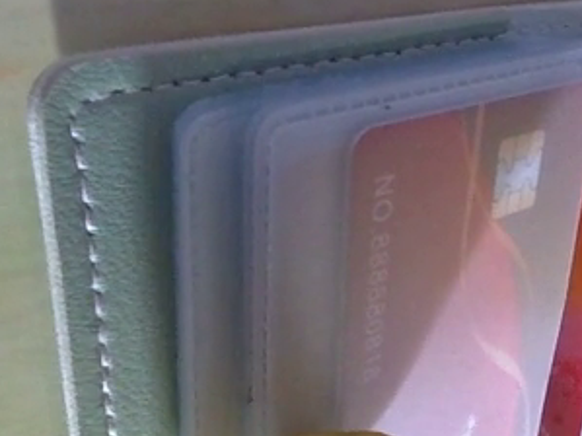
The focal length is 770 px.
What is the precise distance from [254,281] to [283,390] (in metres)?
0.015

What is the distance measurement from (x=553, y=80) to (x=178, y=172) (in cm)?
4.9

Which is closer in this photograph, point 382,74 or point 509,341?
point 382,74

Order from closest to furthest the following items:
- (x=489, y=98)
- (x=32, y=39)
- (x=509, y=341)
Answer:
(x=32, y=39) < (x=489, y=98) < (x=509, y=341)

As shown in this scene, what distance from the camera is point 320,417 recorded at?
0.304 ft

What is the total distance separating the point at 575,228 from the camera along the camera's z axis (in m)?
0.108

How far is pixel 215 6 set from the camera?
2.96 inches

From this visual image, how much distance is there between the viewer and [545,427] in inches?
5.01

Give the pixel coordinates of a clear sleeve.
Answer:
[296,285]

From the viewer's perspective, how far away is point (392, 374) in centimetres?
9.7

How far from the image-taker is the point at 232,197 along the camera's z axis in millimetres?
78

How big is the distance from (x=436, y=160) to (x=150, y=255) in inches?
1.32

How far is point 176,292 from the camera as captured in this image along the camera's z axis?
0.271 feet

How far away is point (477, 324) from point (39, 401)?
56 mm

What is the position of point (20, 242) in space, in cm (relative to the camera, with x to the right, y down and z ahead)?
(-2.6, 0.2, 7.5)

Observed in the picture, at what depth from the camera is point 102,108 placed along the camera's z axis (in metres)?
0.072

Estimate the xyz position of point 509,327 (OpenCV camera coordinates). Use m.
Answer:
(0.031, 0.016, 0.107)

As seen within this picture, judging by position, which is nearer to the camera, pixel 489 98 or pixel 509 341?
pixel 489 98
